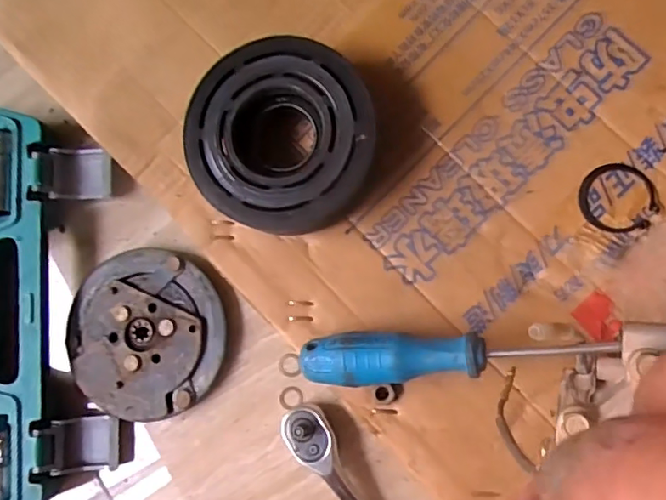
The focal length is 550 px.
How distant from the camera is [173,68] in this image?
0.34 meters

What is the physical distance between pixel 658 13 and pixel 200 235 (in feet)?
0.93

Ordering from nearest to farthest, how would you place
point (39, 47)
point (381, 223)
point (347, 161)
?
1. point (347, 161)
2. point (381, 223)
3. point (39, 47)

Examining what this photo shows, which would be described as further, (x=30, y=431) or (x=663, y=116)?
(x=30, y=431)

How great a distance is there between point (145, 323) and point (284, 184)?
12.4 centimetres

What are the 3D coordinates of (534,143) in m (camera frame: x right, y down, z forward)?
(0.112, -0.059, 0.299)

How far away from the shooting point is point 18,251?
33.5 cm

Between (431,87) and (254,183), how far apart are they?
0.377 ft

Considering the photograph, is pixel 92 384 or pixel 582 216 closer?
pixel 582 216

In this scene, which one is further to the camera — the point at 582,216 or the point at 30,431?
the point at 30,431

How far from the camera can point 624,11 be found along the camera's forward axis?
29.1 centimetres

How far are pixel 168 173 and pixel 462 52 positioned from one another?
0.19 meters

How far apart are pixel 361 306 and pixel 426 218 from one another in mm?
62

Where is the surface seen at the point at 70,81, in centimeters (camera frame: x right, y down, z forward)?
(-15.8, -10.2, 34.3)

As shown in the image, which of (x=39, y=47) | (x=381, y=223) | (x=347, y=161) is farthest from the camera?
(x=39, y=47)

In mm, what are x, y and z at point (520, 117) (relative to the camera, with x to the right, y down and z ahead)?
(105, -74, 302)

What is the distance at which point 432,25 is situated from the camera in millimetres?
314

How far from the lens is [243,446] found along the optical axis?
12.85 inches

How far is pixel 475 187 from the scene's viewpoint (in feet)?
1.00

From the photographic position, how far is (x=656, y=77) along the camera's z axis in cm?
28.8

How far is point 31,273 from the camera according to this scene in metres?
0.33

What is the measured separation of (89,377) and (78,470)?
0.06 metres

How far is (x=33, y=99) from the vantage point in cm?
38.3
